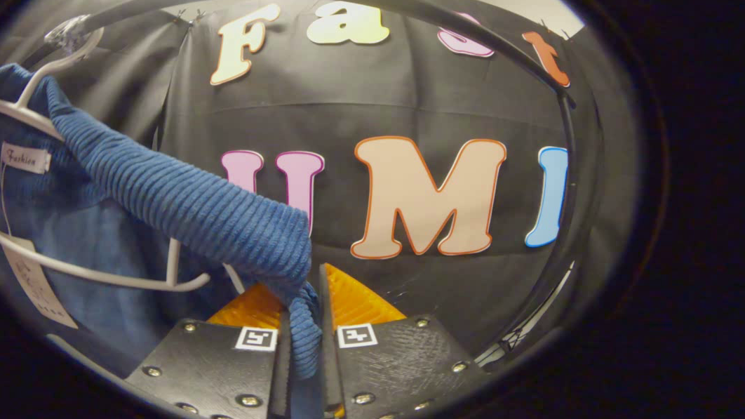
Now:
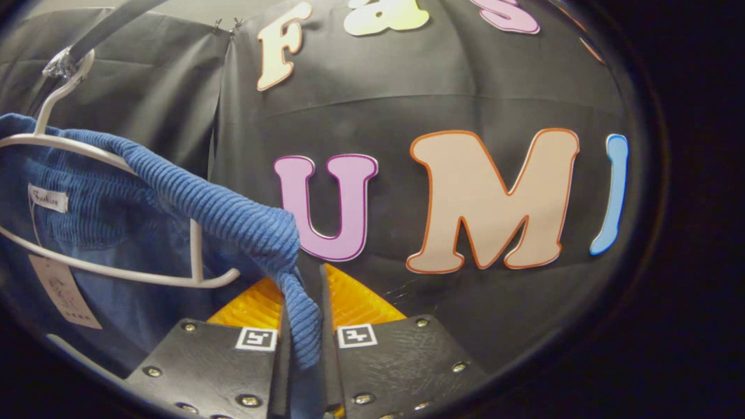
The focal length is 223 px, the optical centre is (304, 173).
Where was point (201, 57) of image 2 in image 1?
[158, 46]
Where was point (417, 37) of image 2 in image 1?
[373, 51]
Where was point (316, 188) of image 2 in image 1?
[263, 181]
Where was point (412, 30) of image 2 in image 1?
[370, 44]
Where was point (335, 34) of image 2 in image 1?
[297, 39]
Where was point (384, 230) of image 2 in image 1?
[328, 220]
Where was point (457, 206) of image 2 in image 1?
[394, 200]
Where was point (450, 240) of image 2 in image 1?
[388, 229]
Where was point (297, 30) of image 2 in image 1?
[261, 30]
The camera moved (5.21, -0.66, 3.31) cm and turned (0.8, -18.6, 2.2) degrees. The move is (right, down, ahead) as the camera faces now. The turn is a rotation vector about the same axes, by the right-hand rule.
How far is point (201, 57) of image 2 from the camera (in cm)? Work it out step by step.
Same point in image 1: (158, 46)
Lens distortion: too large to triangulate
Depth ≈ 77.1 cm
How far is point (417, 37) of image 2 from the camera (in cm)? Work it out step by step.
Same point in image 1: (373, 51)
Lens distortion: too large to triangulate
Depth ≈ 36.9 cm
